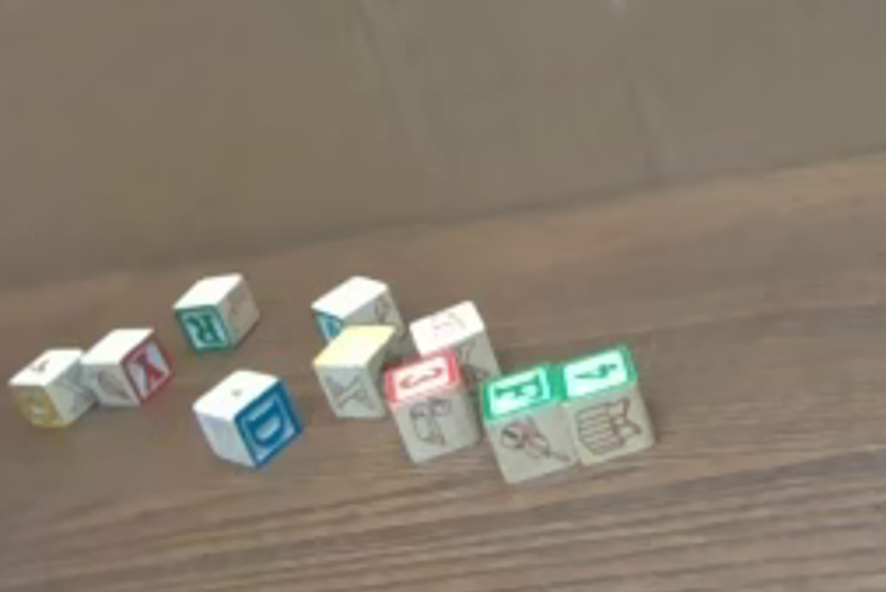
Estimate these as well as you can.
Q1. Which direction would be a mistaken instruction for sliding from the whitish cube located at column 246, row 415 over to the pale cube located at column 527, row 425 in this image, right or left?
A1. Left

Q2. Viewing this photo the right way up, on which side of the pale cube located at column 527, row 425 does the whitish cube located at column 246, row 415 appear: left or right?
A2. Left

